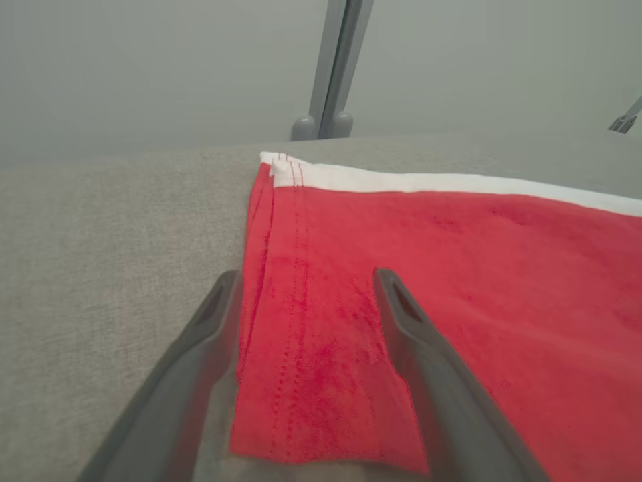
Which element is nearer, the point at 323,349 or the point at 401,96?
the point at 323,349

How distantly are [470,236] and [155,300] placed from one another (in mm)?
150

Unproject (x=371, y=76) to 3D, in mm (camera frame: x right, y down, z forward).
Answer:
(84, -275, 557)

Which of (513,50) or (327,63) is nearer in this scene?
(327,63)

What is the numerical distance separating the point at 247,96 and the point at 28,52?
0.826ft

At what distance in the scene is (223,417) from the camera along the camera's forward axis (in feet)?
0.337

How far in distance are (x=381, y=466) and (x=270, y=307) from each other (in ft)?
0.212

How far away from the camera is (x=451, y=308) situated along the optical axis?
0.130m

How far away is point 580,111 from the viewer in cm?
85.8

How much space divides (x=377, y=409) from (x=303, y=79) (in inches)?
19.65

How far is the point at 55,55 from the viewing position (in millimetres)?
348

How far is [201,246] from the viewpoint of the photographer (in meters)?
0.155

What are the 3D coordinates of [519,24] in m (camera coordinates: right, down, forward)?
(0.359, -0.392, 0.595)

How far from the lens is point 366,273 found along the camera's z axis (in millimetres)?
145

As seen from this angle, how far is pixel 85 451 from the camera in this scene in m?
0.090

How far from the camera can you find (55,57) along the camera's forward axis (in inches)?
13.70

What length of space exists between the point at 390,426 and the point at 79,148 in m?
0.500

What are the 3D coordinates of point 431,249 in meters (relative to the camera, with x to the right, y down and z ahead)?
(0.053, 0.004, 0.159)

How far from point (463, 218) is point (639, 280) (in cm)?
9.3

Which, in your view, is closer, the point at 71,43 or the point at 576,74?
the point at 71,43

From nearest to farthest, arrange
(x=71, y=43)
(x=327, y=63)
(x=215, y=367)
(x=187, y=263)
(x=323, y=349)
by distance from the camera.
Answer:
(x=215, y=367) → (x=323, y=349) → (x=187, y=263) → (x=71, y=43) → (x=327, y=63)

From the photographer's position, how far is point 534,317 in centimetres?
13.5

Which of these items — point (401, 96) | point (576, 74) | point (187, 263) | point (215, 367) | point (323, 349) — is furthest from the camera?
point (576, 74)
